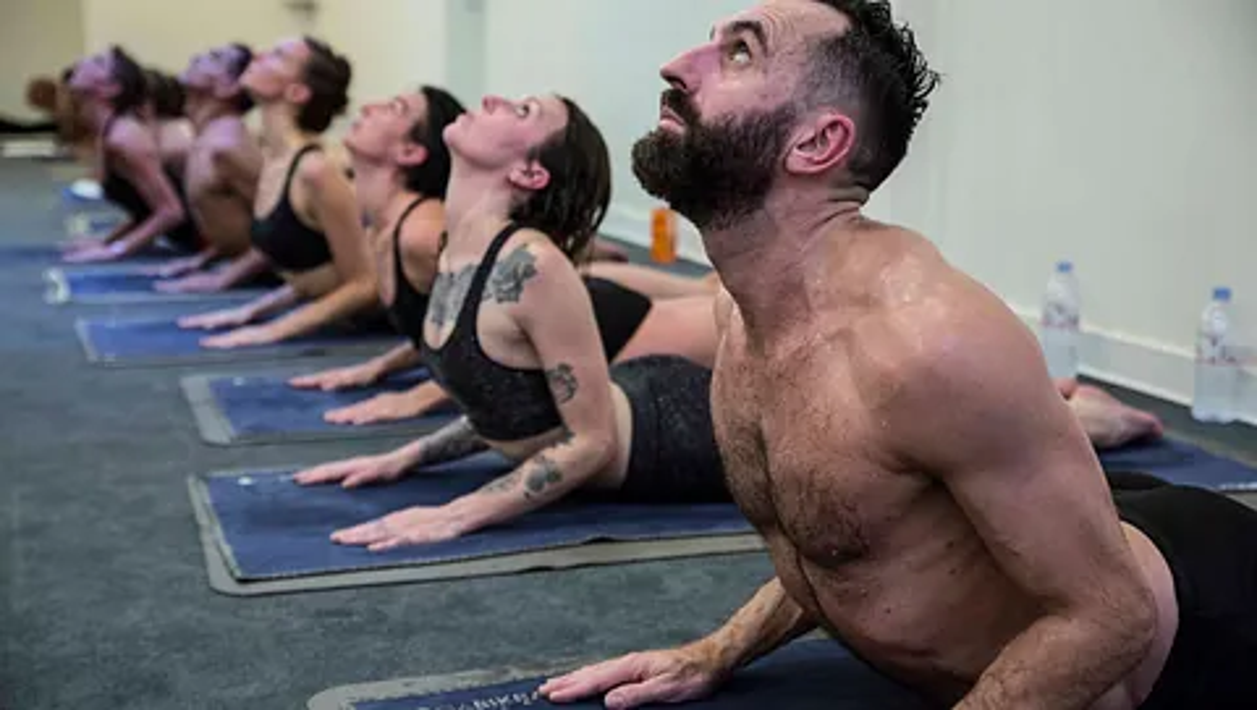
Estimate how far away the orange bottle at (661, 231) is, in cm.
628.5
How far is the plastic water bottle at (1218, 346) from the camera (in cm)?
373.0
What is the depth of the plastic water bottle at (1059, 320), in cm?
405.9
